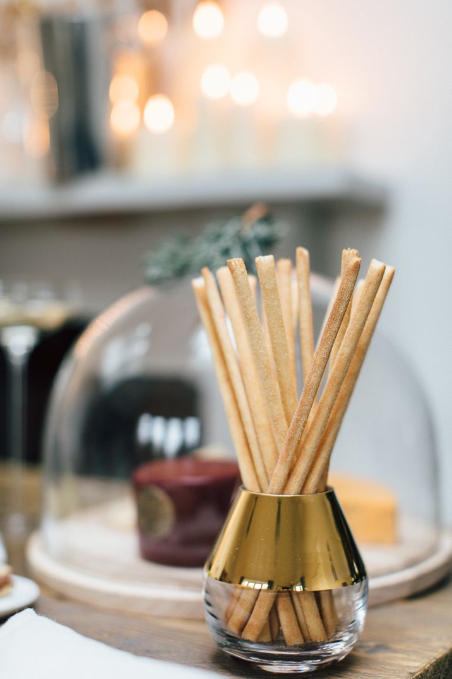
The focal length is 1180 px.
Is the glass cloche dome small enough across to fit a 20 in opening? True or false? -> True
depth from camera for the cheese wedge -> 31.0 in
how wide would u say the glass candle holder is -> 3.2 in
From the image, estimate how long the bundle of breadsticks really is. -> 7.8 in
